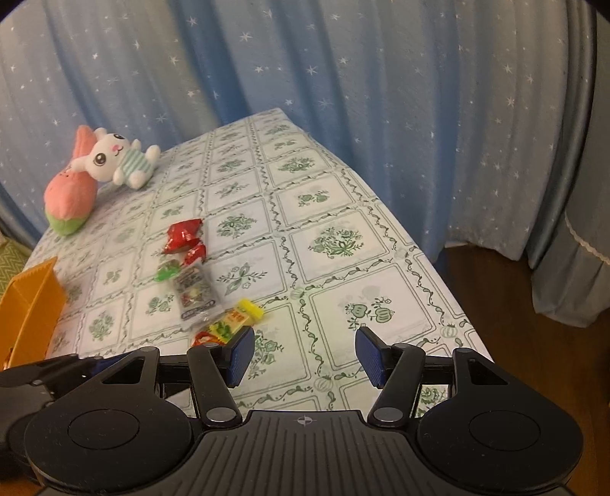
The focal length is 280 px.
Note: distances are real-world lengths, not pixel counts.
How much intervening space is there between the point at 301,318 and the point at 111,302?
260 mm

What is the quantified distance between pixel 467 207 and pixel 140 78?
125.6 centimetres

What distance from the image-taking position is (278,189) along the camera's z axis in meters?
0.377

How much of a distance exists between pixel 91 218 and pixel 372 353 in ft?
2.227

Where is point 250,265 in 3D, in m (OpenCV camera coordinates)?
(-0.056, 0.002, 0.294)

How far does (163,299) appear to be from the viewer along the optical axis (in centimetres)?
29.2

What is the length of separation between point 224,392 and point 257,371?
0.511ft

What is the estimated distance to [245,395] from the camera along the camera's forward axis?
20.0cm

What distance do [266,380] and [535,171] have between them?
1.070 metres

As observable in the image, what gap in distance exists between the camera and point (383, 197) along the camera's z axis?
0.912 m

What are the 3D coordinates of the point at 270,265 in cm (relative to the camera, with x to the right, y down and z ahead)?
(-3.4, 0.1, 28.8)

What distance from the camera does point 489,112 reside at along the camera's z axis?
694mm

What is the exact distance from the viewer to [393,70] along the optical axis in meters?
0.589

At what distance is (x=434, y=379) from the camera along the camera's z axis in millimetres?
82

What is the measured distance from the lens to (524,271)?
3.247 ft

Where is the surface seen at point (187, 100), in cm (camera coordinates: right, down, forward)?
(-29.8, -41.9, 59.8)

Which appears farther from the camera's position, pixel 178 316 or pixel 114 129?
pixel 114 129

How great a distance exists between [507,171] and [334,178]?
857 mm

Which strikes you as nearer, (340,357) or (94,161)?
(340,357)

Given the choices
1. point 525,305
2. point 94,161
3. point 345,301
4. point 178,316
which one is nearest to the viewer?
point 345,301

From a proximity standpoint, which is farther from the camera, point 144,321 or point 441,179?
point 441,179

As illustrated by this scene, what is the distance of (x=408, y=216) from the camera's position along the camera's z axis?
0.949 m

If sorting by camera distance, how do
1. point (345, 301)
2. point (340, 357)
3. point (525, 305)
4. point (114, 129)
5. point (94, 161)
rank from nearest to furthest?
point (340, 357), point (345, 301), point (94, 161), point (114, 129), point (525, 305)
